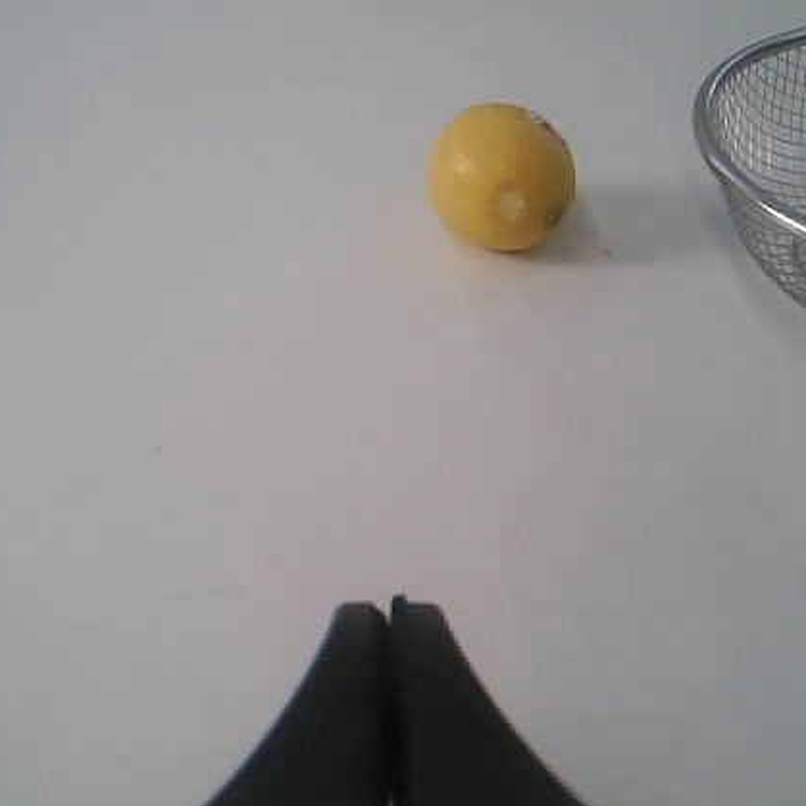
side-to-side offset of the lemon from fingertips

4.8 cm right, approximately.

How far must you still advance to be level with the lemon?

Still 27.1 cm.

